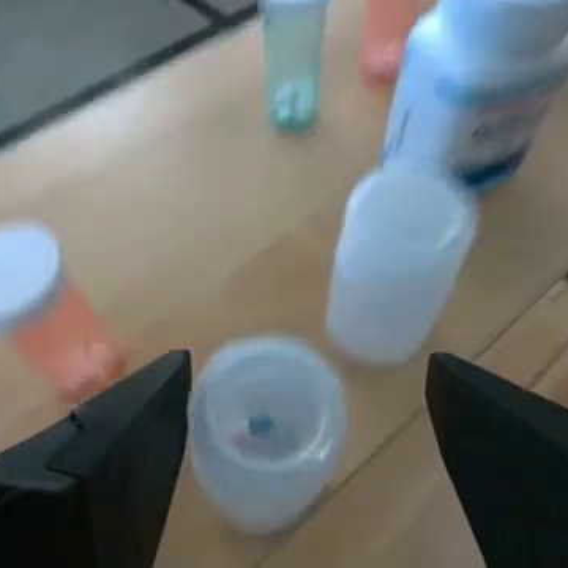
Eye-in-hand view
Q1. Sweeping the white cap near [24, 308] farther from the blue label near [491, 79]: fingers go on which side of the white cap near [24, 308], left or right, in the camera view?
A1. Right

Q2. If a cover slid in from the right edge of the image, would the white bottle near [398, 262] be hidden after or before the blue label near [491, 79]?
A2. After

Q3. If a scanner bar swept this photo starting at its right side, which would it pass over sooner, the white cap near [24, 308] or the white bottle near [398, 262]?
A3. The white bottle

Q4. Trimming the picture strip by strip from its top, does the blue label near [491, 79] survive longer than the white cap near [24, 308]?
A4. No

